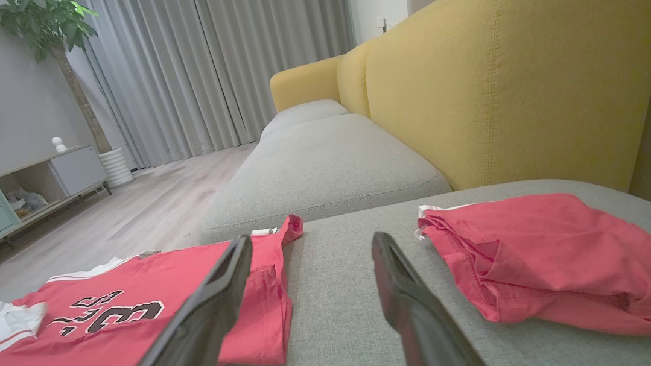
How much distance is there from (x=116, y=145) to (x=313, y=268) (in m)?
3.938

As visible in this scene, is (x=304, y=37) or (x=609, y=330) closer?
(x=609, y=330)

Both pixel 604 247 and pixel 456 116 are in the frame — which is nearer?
pixel 604 247

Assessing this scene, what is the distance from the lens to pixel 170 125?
11.715ft

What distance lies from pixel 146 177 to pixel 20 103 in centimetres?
117.5

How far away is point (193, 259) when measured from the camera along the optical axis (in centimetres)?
38.2

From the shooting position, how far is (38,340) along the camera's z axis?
272 millimetres

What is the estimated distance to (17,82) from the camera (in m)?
2.379

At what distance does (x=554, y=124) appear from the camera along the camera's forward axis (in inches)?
20.40

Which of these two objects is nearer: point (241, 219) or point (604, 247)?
point (604, 247)

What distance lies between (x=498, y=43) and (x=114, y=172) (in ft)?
11.181

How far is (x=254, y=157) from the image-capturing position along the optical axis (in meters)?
1.042

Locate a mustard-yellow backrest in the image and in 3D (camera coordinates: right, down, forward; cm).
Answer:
(513,81), at (29.8, -16.0, 50.5)

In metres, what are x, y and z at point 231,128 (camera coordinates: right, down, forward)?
(-1.141, -0.660, 3.631)

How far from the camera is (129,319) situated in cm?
27.5

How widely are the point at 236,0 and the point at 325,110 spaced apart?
2.112m

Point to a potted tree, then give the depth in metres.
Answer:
(41, 14), 2.409 metres

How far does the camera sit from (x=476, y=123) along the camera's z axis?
0.560 meters

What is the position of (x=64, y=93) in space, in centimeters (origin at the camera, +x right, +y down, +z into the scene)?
(-260.1, -90.0, 285.9)
